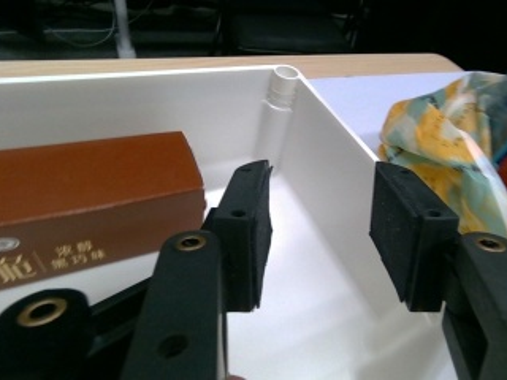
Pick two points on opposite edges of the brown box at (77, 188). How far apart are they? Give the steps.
True size: about 6.9 cm
Edges: (73, 142), (86, 268)
Size in the image = sqrt((86 - 73)^2 + (268 - 142)^2) = 127 px
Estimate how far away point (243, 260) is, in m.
0.081
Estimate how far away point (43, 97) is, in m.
0.177
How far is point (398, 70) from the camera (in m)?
0.502
